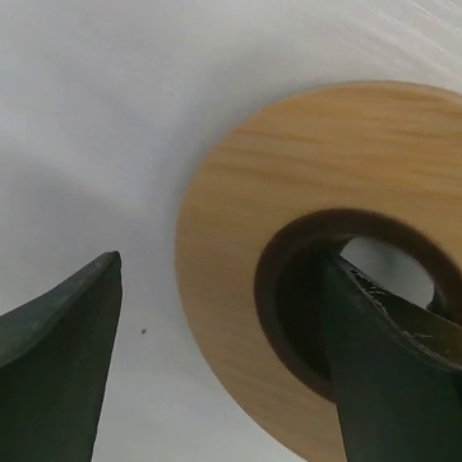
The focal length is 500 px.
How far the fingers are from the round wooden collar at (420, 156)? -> About 6.5 cm from the round wooden collar at (420, 156).
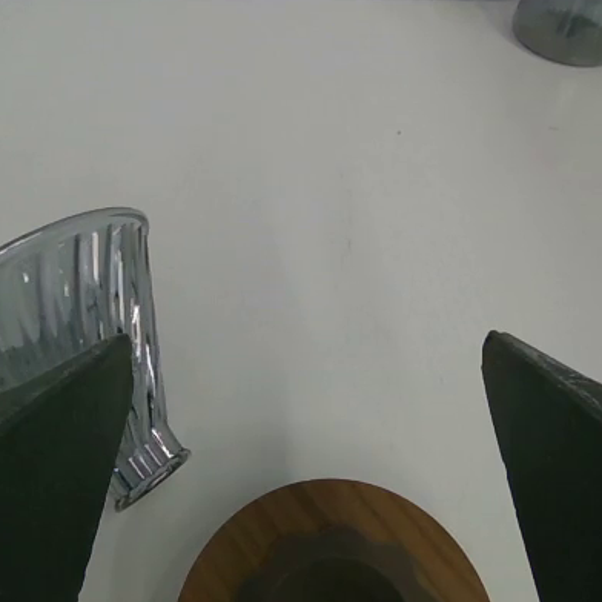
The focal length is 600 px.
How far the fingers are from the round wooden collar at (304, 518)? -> About 8.1 cm from the round wooden collar at (304, 518).
